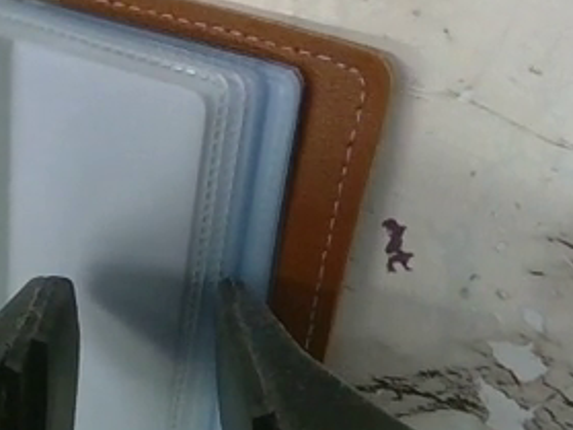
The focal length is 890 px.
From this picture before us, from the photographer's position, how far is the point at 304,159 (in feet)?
0.468

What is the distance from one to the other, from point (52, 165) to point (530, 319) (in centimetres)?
8.1

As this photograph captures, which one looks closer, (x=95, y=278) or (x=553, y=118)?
(x=553, y=118)

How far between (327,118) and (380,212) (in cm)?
1.8

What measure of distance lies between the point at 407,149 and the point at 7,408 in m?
0.074

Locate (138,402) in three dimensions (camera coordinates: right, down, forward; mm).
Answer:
(-28, 34, 163)

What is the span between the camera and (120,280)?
0.154m

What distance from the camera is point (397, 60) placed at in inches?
5.31

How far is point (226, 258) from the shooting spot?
5.79 inches

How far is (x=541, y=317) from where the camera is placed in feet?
0.472

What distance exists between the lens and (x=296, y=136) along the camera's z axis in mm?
142

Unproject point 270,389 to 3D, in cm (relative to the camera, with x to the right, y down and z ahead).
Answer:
(-0.2, 1.8, 9.5)

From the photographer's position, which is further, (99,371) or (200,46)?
(99,371)

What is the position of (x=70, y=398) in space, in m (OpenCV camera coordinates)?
(-0.034, 0.028, 0.136)

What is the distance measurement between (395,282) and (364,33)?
1.63 inches

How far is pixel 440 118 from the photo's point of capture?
136mm

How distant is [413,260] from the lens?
147mm

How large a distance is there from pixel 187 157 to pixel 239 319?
0.031 meters

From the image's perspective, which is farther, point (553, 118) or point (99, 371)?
point (99, 371)

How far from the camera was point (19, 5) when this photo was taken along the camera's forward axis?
0.143m
